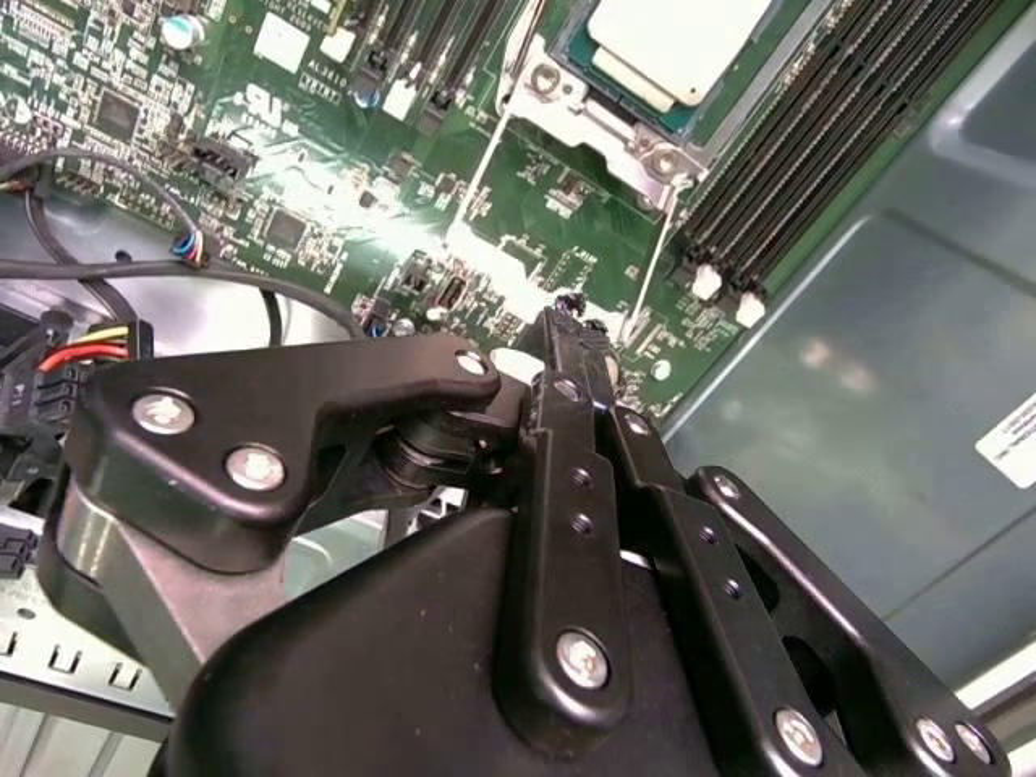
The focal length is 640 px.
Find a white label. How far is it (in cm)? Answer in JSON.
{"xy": [282, 44], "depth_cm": 18.9}
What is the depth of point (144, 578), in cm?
6.5
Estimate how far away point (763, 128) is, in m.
0.203
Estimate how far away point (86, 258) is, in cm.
23.0
